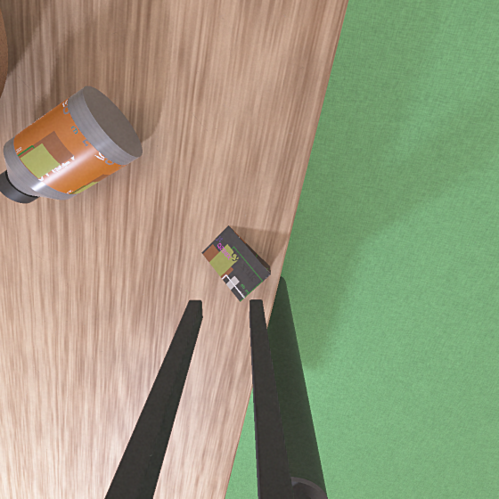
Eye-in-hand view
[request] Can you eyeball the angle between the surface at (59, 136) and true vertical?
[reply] 86 degrees.
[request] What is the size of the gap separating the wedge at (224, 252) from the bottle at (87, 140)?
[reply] 101 mm.
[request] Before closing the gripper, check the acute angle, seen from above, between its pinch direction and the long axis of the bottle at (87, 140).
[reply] 27 degrees.
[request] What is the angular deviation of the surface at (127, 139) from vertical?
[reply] 0 degrees.
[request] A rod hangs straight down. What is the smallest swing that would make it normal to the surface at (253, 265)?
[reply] 21 degrees.
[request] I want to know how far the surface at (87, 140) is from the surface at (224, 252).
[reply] 144 mm.
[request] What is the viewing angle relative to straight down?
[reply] 14 degrees.
